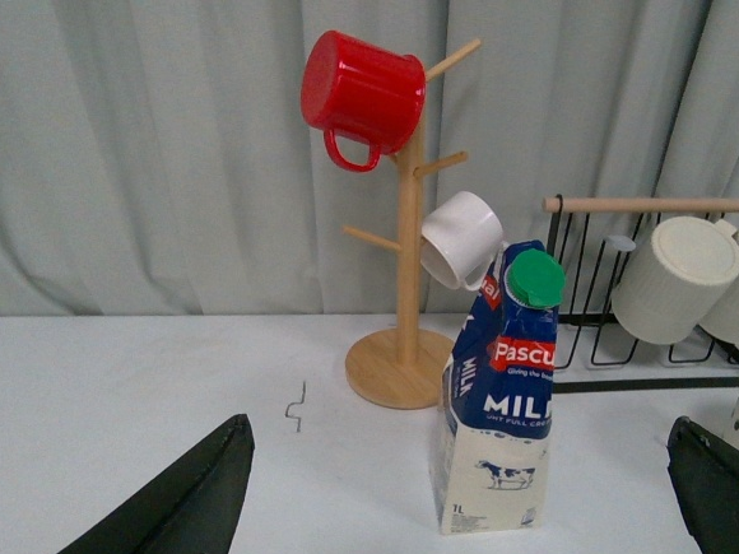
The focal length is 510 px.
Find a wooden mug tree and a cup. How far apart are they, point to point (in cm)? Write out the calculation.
Wooden mug tree: at (395, 366), depth ≈ 52.0 cm
Cup: at (361, 89), depth ≈ 34.1 cm
Difference across the image ≈ 20.5 cm
Depth difference = 52.0 − 34.1 = 17.9 cm
Total distance = √(difference across the image² + depth difference²) = √(20.5² + 17.9²) = 27.2 cm
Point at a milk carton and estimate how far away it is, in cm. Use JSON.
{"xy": [491, 440], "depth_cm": 30.7}
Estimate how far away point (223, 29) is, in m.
0.43
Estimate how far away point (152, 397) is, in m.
0.49
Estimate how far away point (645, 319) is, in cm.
46.5
